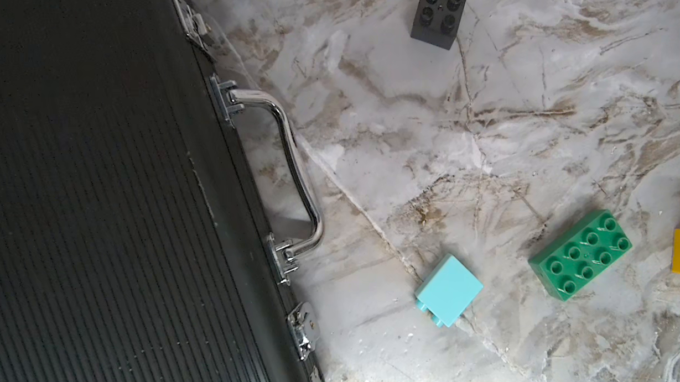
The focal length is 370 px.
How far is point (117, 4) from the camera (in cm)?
21.1
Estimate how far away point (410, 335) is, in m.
0.280
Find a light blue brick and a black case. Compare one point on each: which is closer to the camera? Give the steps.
Light blue brick: at (448, 289), depth ≈ 26.6 cm
Black case: at (80, 294), depth ≈ 20.7 cm
Depths: 20.7 < 26.6
Closer to the camera: black case
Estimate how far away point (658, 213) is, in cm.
29.1
